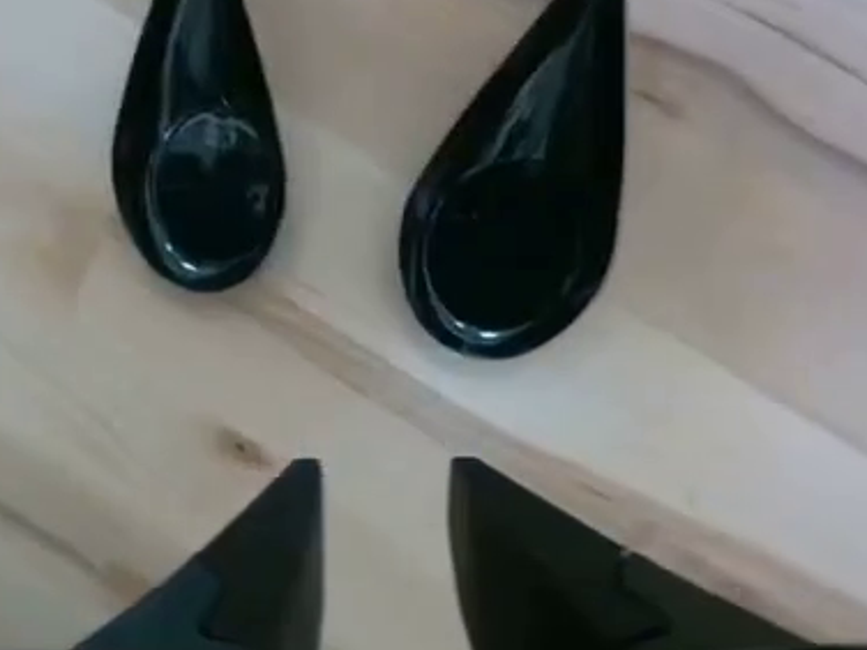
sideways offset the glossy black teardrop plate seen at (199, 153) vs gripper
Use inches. Left 1.8 in.
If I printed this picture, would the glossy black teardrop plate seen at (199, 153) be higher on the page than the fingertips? Yes.
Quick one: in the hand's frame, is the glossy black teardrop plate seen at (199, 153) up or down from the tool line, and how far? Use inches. Up 1.6 in.
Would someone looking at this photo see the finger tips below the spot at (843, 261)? Yes.
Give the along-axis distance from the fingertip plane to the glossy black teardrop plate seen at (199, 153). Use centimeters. Approx. 10.5 cm.
